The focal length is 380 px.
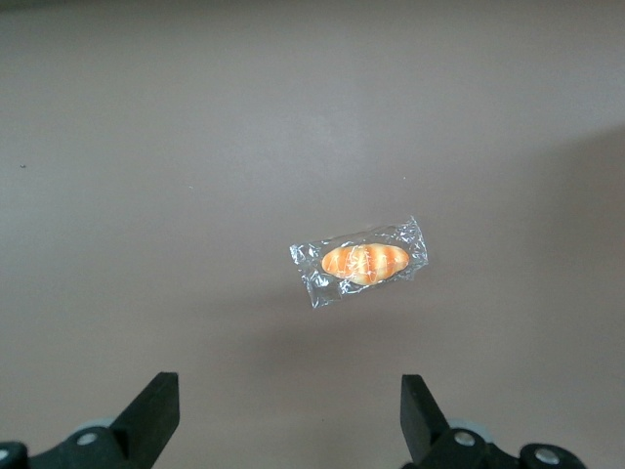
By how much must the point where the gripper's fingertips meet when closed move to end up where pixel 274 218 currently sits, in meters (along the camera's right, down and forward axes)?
(-0.052, -0.086, 0.439)

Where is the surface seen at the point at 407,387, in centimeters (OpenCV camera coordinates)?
(3.3, 5.3, 13.5)

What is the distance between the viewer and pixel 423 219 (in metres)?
0.603

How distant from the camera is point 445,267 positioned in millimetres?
607

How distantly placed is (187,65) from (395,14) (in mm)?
331

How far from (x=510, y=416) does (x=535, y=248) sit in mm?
280

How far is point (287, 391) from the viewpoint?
2.029ft

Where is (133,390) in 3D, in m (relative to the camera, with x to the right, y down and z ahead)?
(-0.299, 0.247, 0.618)

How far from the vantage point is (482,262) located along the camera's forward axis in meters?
0.607

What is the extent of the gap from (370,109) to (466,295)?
333 mm

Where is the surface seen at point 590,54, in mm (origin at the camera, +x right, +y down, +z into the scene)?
(428, -289, 588)

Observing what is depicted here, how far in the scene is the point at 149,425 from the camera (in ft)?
0.412

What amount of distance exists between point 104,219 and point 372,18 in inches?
20.73

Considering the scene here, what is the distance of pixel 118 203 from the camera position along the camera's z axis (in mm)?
601

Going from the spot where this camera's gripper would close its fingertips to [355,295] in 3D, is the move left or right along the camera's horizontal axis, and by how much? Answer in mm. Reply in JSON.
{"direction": "right", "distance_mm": 77}

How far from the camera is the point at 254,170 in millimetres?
598

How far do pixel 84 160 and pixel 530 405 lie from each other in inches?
32.49

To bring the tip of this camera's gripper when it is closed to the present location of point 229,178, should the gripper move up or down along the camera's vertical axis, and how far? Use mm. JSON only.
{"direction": "up", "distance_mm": 149}

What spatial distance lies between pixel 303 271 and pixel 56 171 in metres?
0.423

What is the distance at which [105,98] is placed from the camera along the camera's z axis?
590 mm

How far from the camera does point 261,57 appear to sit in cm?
58.7

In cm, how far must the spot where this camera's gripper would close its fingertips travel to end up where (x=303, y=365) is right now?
47.7
